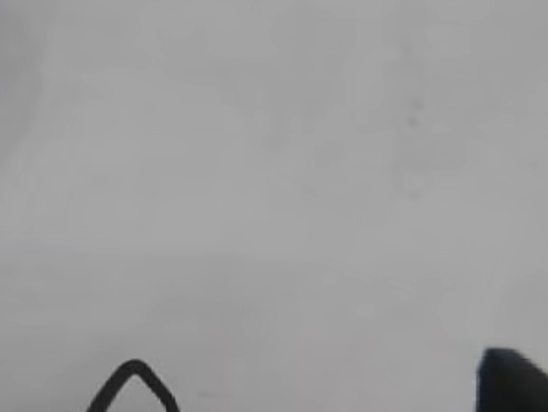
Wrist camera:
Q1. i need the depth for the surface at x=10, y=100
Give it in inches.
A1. 17.6 in.

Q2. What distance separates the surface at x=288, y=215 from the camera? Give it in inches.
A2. 16.0 in.

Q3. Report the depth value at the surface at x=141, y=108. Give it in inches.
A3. 17.6 in.

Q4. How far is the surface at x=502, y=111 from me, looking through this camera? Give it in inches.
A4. 17.7 in.

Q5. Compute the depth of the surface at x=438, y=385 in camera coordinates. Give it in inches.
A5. 14.0 in.

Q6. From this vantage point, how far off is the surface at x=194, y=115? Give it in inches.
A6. 17.4 in.

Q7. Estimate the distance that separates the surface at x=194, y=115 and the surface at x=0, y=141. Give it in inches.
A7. 3.6 in.

